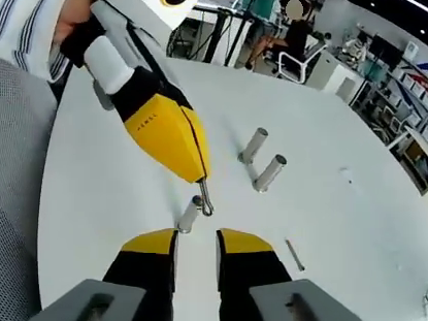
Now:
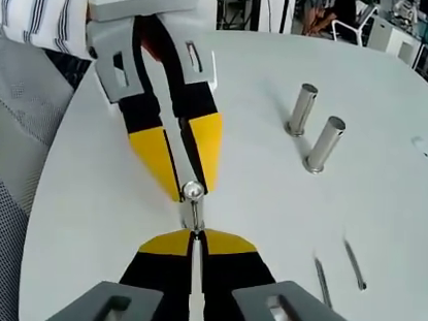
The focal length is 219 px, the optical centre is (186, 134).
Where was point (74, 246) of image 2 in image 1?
[90, 248]
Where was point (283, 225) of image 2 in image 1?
[241, 227]
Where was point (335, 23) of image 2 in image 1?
[282, 54]
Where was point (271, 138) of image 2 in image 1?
[229, 165]
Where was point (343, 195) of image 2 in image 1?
[282, 208]
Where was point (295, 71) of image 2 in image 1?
[246, 108]
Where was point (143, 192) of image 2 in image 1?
[140, 203]
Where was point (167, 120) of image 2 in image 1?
hidden
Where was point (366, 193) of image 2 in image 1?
[299, 208]
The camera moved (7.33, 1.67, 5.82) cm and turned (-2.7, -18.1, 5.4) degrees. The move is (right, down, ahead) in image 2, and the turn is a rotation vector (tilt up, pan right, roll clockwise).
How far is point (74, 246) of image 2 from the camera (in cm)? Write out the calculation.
In image 1: (90, 248)
Lens distortion: too large to triangulate
Estimated depth ≈ 15.5 cm
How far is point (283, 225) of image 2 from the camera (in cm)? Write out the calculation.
In image 1: (241, 227)
Lens distortion: too large to triangulate
Estimated depth ≈ 16.8 cm
